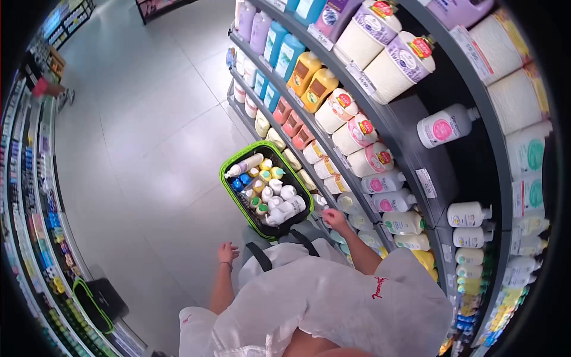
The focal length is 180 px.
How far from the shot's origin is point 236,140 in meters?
1.653

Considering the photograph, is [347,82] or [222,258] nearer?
[347,82]

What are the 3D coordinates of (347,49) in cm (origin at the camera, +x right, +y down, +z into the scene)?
(18.3, -33.2, 36.7)

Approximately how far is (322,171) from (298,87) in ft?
1.606

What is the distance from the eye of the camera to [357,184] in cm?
71.6

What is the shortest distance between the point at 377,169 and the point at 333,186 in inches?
15.96

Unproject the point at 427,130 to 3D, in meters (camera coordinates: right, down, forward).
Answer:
(0.448, -0.140, 0.396)

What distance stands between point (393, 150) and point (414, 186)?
0.126m

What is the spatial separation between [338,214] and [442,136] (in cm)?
46.2

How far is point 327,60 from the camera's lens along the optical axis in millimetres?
440

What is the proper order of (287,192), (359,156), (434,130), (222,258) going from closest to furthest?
(434,130), (222,258), (359,156), (287,192)

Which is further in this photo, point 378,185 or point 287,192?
point 287,192

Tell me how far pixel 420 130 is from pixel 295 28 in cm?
50.1

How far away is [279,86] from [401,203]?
697 mm

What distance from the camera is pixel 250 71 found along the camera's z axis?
893 millimetres

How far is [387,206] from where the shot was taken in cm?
63.2

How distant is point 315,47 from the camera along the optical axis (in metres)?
0.436

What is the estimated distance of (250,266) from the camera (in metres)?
0.516

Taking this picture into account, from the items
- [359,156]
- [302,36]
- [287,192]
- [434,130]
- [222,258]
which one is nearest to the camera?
[434,130]

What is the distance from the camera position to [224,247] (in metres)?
0.643

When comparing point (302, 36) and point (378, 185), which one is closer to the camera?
point (302, 36)

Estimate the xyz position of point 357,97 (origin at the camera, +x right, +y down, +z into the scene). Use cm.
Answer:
(22.2, -22.1, 43.8)

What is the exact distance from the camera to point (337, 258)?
49.1cm
